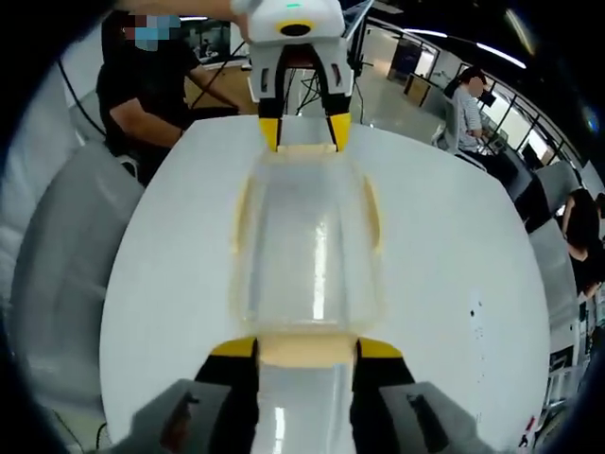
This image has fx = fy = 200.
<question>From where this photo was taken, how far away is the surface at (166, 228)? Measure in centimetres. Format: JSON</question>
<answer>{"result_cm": 24.8}</answer>
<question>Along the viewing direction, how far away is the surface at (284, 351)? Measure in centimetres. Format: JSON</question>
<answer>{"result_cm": 10.5}</answer>
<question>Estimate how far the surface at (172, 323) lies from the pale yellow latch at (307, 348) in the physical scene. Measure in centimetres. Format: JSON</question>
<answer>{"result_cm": 18.1}</answer>
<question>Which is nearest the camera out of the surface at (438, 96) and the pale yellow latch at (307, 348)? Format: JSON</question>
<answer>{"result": "pale yellow latch at (307, 348)"}</answer>
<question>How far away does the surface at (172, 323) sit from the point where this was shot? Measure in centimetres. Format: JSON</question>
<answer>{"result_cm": 18.6}</answer>
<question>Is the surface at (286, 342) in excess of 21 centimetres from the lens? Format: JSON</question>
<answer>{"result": false}</answer>
